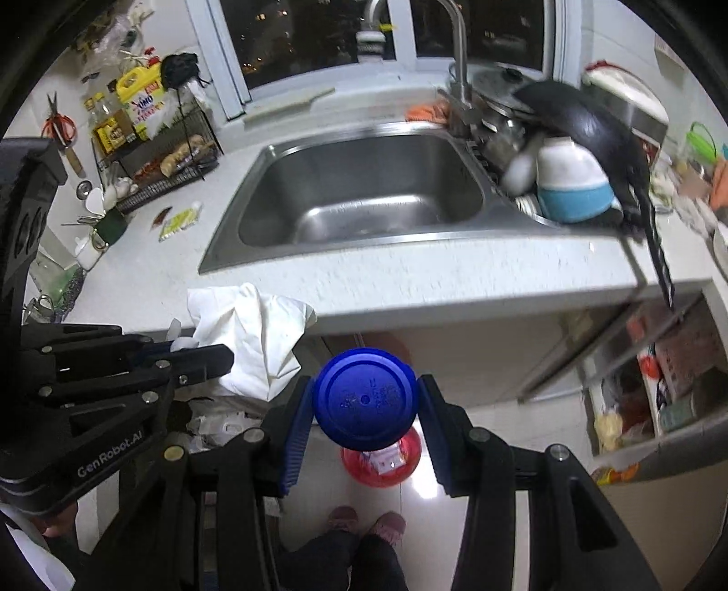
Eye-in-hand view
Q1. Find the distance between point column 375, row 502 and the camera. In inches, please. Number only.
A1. 30.6

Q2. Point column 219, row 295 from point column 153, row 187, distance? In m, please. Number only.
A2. 0.668

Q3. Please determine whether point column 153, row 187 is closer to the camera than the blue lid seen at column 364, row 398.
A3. no

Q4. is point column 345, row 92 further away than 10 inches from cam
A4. yes

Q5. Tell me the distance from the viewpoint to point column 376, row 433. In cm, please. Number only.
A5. 10.5

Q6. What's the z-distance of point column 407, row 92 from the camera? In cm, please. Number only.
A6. 55.3

